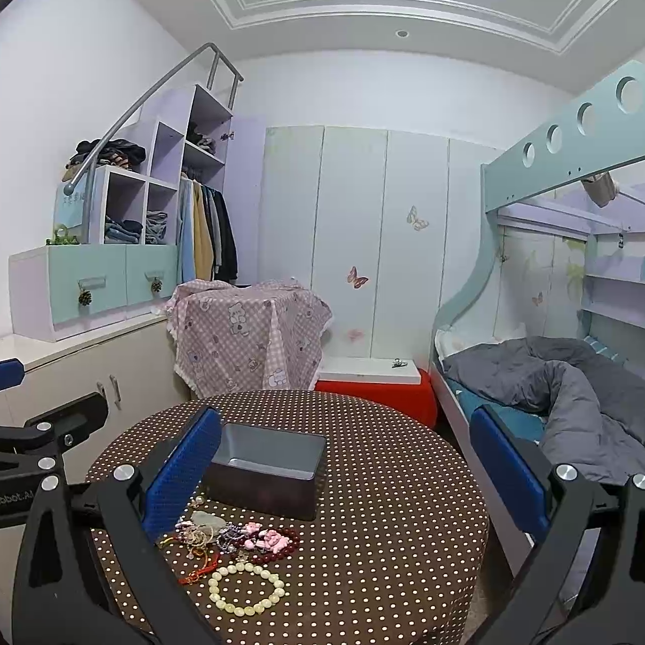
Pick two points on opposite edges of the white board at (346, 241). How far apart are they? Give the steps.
Real size ≈ 38.3 cm
Edge pixels: (315, 239), (379, 244)
Apparent size = sqrt((379 - 315)^2 + (244 - 239)^2) = 64 px
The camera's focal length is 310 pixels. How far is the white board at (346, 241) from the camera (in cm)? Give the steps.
Distance = focal length * real size / apparent size = 310 * 38.3 / 64 = 185.5 cm
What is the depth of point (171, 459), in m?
0.074
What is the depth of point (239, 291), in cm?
135.9
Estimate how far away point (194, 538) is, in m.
0.236
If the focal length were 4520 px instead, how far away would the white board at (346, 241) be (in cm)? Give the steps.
Distance = focal length * real size / apparent size = 4520 * 38.3 / 64 = 2704.9 cm
